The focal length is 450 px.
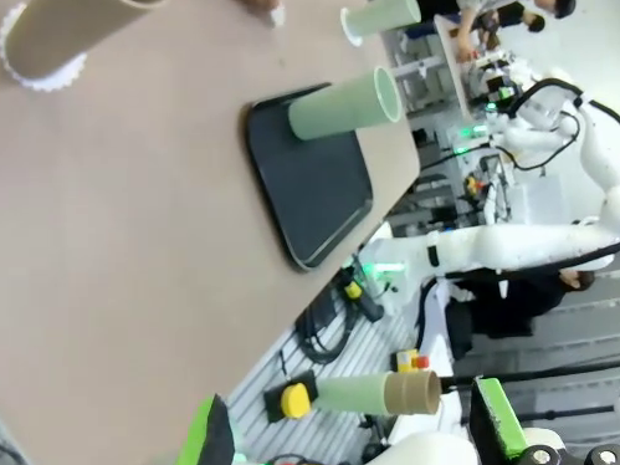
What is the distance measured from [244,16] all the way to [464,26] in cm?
216.2

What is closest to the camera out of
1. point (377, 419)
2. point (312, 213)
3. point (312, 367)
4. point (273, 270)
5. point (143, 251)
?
point (143, 251)

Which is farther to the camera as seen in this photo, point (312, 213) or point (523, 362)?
point (523, 362)

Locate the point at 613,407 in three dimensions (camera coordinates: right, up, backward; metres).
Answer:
(1.009, -0.586, -1.193)

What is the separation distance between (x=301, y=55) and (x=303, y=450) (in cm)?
75.2

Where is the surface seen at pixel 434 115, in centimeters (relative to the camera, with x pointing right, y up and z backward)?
(72.7, 69.3, -253.8)

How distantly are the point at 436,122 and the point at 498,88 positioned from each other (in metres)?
1.54

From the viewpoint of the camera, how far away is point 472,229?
1.10 m

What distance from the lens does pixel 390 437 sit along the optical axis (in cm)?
98.3

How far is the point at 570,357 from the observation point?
3.64 meters

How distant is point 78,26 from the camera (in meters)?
0.28

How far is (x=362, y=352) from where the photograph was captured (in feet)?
3.58

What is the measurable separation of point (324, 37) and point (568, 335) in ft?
13.77

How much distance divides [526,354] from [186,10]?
436.9 cm

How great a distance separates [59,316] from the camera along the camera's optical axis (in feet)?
1.13

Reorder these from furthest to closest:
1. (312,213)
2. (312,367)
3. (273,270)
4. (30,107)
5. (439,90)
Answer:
(439,90), (312,367), (312,213), (273,270), (30,107)

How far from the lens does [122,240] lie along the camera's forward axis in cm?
41.5

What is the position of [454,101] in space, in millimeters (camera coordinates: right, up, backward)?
(957, 878, -2835)

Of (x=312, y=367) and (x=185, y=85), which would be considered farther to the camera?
(x=312, y=367)

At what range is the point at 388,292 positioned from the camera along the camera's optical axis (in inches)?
45.88

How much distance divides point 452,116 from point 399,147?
1.76 m

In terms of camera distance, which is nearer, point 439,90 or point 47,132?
point 47,132

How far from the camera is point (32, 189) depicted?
0.34m
